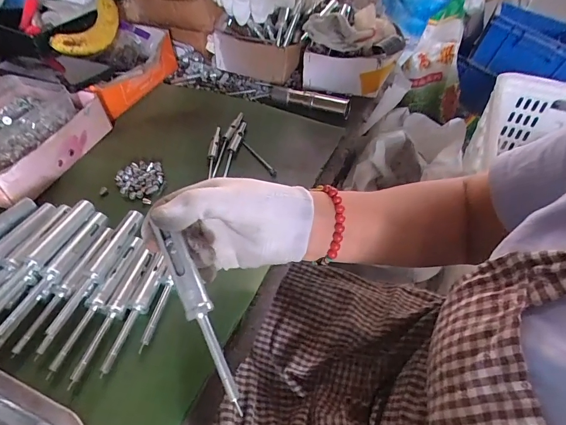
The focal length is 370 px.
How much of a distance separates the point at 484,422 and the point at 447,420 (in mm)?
21

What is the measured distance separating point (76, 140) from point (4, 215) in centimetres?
13.1

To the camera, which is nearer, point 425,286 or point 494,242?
point 494,242

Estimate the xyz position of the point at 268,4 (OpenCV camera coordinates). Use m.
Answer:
(-0.023, -0.338, 0.596)

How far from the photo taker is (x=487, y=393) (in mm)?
200

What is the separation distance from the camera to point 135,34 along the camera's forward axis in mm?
628

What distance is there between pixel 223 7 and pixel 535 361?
24.96 inches

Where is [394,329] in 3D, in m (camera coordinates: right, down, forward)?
(0.133, 0.140, 0.440)

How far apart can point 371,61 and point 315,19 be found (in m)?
0.108

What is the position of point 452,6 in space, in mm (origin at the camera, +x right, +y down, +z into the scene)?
(416, -504, 899)

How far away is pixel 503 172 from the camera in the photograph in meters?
0.309

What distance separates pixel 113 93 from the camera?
20.58 inches

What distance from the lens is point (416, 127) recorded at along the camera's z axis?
1062 millimetres

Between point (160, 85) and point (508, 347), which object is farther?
point (160, 85)

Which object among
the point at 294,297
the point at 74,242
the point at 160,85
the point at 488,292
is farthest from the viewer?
the point at 160,85

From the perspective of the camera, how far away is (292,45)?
1.866 ft

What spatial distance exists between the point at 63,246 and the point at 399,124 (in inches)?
38.57

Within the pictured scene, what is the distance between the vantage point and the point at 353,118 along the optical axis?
1.782 ft

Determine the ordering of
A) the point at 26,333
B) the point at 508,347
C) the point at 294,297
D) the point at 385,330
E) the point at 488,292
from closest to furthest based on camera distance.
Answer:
the point at 508,347, the point at 488,292, the point at 26,333, the point at 385,330, the point at 294,297

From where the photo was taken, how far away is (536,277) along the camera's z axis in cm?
20.8

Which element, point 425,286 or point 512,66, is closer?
point 425,286

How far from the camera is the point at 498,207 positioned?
31.7 centimetres

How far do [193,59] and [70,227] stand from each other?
397mm
